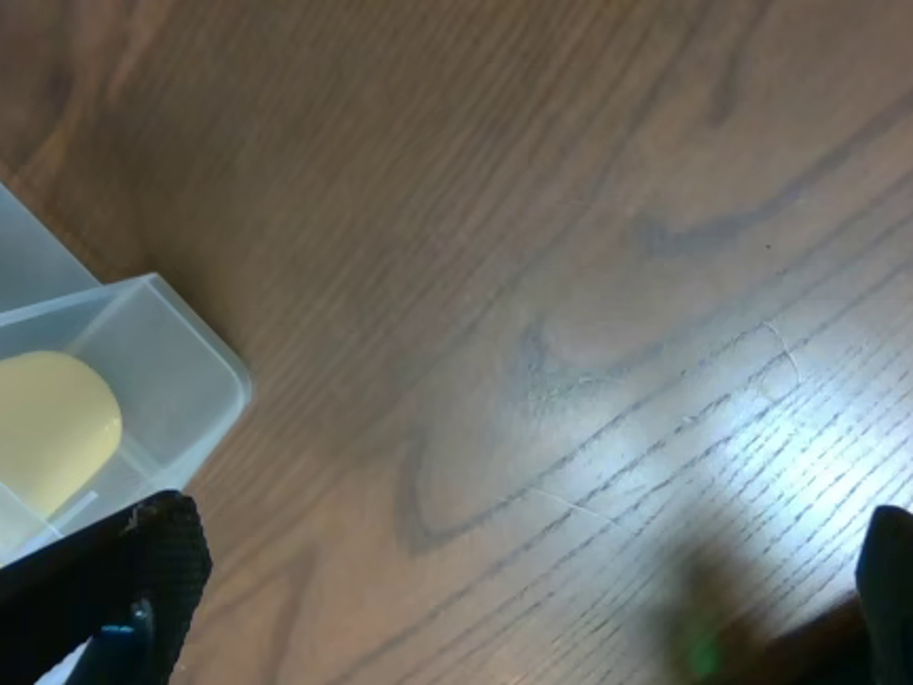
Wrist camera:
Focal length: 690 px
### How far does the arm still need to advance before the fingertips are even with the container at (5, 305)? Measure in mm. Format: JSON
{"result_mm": 195}

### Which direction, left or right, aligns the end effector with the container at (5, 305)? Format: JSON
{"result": "left"}

